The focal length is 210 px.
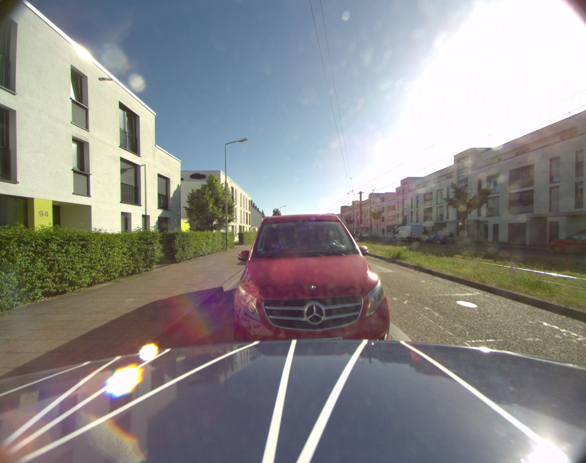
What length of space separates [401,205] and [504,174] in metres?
22.9

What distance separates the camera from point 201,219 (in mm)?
16599

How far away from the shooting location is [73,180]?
28.5ft

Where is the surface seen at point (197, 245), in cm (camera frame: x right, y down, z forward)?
(-529, 78, 1170)

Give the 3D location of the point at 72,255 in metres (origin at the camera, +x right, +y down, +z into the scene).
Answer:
(-5.17, 0.57, 4.95)

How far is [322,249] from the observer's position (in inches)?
159

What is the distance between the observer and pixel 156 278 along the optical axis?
7175 millimetres

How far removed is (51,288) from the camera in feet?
15.1

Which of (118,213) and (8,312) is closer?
(8,312)

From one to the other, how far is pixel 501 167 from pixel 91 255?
122 feet

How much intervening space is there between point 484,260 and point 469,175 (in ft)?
85.2

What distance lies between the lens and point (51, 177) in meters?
7.82

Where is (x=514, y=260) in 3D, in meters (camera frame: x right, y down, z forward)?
(11.76, 1.54, 11.04)

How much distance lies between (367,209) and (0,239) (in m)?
71.0

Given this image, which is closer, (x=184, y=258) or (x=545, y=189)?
(x=184, y=258)

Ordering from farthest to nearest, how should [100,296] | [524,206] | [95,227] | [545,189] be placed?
[524,206]
[545,189]
[95,227]
[100,296]

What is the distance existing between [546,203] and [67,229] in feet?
122

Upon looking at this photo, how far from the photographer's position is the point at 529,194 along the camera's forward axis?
927 inches

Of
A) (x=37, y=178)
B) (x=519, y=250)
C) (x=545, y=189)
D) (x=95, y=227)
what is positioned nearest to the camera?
(x=37, y=178)

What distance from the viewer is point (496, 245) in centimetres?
2097

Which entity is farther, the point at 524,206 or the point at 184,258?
the point at 524,206

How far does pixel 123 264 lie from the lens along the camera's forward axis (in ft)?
21.5

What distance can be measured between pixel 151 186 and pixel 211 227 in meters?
6.32
